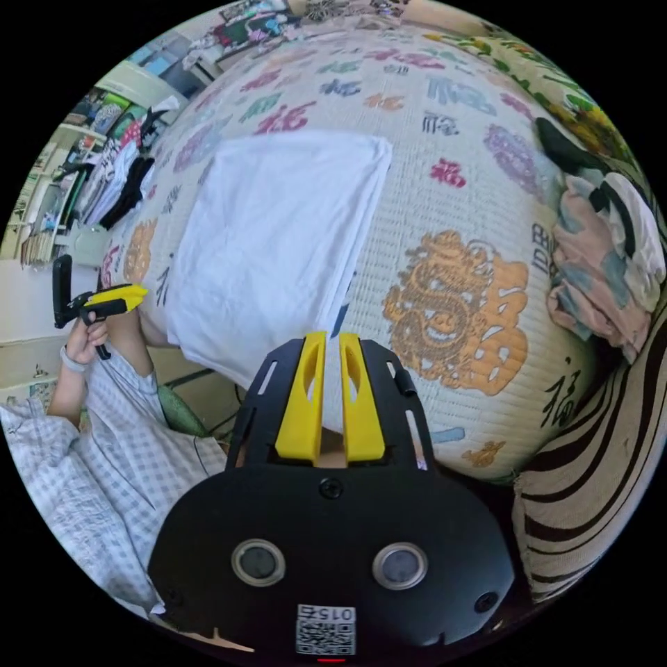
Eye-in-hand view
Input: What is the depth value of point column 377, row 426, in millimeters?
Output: 66 millimeters
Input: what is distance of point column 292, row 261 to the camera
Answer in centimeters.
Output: 21.8 centimeters
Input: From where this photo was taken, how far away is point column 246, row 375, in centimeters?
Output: 25.2 centimeters
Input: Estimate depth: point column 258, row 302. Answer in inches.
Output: 9.2 inches
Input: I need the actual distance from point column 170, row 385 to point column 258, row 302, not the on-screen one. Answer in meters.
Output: 0.365 meters
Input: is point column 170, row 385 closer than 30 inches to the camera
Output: yes
